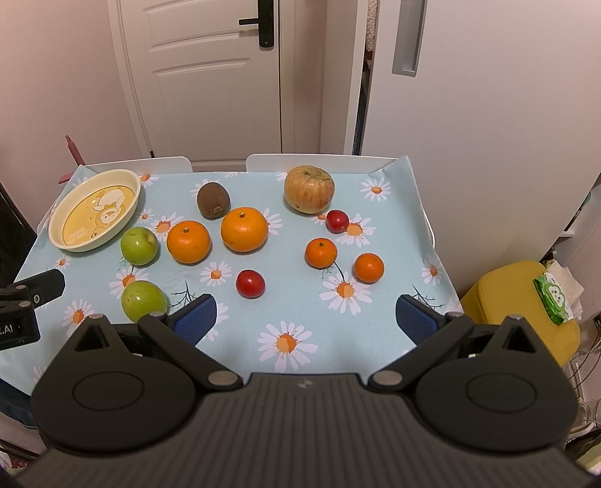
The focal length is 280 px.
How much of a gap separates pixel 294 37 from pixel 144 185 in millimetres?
941

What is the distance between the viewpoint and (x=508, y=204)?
0.629m

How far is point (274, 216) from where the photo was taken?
411 millimetres

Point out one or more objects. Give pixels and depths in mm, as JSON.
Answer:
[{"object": "table", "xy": [420, 240], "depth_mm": 360}, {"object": "yellow stool", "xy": [518, 301], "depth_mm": 645}]

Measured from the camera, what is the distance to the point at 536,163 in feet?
1.712

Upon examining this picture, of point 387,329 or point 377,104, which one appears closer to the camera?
point 387,329

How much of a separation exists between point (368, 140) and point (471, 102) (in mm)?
231

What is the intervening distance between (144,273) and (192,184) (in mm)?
189

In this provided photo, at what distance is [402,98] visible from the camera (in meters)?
0.446

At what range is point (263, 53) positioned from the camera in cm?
103.8

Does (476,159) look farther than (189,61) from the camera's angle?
No

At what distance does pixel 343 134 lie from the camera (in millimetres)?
540

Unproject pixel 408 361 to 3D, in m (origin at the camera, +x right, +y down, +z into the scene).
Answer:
(0.027, 0.033, 0.062)

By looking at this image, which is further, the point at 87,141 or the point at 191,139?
the point at 191,139

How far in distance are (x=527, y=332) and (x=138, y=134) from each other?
1.673 m

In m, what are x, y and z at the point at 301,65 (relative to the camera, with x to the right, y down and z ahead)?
(-0.009, -0.731, 1.082)

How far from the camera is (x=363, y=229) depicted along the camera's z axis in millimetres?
395

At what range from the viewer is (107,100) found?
0.989 meters
